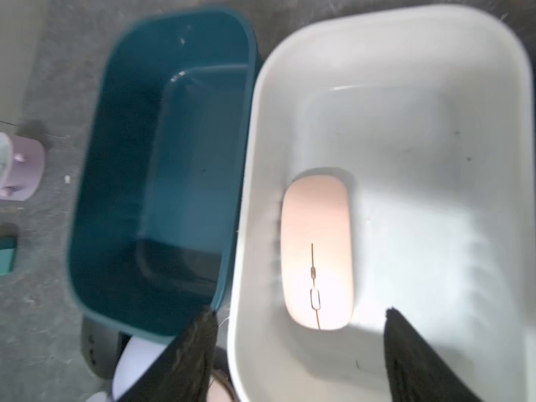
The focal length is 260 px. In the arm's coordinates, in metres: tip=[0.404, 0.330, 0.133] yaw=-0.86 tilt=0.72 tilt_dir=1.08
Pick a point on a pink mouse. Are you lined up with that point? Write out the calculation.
Pink mouse: at (317, 250)
Going straight down, the gripper lands at: (342, 278)
Gap right in the image ≈ -0.017 m
Gap up in the image ≈ 0.017 m
Image right, in the arm's axes = (cos(yaw), sin(yaw)) = (cos(-0.86), sin(-0.86)) = (0.652, -0.758)
Image up, in the arm's axes = (-sin(yaw), cos(yaw)) = (0.758, 0.652)
Move = gap right × image right + gap up × image up = -0.017 × (0.652, -0.758) + 0.017 × (0.758, 0.652) = (0.002, 0.024) m
Target = tip + move = (0.404, 0.330) + (0.002, 0.024) = (0.406, 0.354) m
Length of the move = √(0.002² + 0.024²) = 0.024 m
Lined up (within 0.02 m)? 0.024 ≥ 0.02, so no
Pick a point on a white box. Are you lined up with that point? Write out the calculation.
White box: at (385, 17)
Going straight down, the gripper lands at: (342, 278)
Gap right in the image ≈ 0.038 m
Gap up in the image ≈ 0.147 m
Image right, in the arm's axes = (cos(yaw), sin(yaw)) = (cos(-0.86), sin(-0.86)) = (0.652, -0.758)
Image up, in the arm's axes = (-sin(yaw), cos(yaw)) = (0.758, 0.652)
Move = gap right × image right + gap up × image up = 0.038 × (0.652, -0.758) + 0.147 × (0.758, 0.652) = (0.136, 0.067) m
Target = tip + move = (0.404, 0.330) + (0.136, 0.067) = (0.540, 0.397) m
Length of the move = √(0.136² + 0.067²) = 0.152 m
Lined up (within 0.02 m)? 0.152 ≥ 0.02, so no
